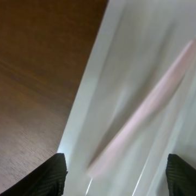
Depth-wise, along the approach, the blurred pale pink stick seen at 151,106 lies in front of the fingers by 9.9 cm.
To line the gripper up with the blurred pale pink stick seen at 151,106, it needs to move 4.0 cm right.
